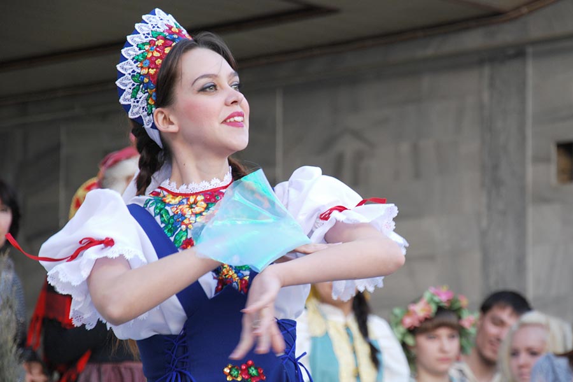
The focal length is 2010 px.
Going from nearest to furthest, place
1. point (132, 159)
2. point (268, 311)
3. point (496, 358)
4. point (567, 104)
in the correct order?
point (268, 311)
point (132, 159)
point (496, 358)
point (567, 104)

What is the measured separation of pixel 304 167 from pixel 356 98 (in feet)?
32.4

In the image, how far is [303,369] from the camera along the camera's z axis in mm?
4329

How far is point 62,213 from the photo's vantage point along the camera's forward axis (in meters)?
16.7

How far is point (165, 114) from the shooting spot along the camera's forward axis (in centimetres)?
433

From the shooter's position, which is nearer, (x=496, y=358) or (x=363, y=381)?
(x=363, y=381)

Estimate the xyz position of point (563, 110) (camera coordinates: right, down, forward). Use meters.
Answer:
(1.73, -0.50, 12.51)

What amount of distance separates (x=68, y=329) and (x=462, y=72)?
645cm

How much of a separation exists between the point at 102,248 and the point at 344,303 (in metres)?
4.93

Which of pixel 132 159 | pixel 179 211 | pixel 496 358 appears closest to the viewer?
pixel 179 211

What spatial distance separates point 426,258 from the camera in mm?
13497

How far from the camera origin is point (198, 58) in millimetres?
4307

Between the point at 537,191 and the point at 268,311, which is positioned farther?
the point at 537,191

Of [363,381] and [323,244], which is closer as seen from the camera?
[323,244]

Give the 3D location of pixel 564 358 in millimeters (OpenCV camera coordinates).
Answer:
(1152, 693, 8320)

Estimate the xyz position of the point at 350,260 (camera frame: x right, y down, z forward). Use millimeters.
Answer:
(118, 128, 3714)

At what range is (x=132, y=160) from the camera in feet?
24.1

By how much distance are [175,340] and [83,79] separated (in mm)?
11989

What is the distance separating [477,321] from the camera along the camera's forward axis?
10.5 meters

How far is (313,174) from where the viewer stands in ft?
13.9

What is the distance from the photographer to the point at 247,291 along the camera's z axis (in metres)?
4.10

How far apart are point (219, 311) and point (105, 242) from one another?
371 millimetres

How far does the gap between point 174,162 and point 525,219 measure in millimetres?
8464
